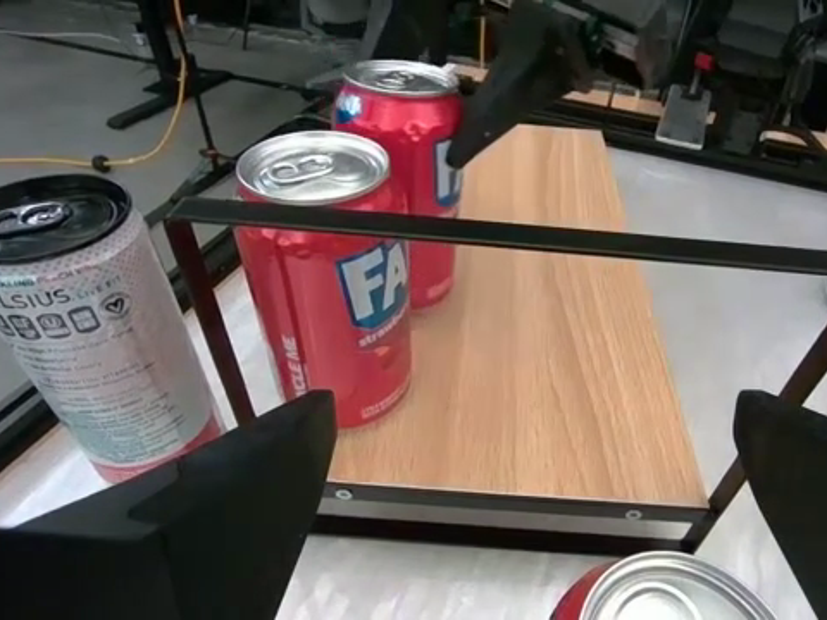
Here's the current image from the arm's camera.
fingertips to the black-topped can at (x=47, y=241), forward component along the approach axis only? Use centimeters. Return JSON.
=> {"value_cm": 7.7}
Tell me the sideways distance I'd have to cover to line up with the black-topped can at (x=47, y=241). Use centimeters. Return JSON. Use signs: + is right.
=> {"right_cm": -14.8}
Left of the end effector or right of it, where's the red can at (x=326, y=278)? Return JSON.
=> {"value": "left"}
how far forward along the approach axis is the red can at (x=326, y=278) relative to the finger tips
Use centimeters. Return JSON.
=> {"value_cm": 9.0}
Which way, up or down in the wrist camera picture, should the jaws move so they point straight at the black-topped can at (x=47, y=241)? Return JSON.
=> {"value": "up"}
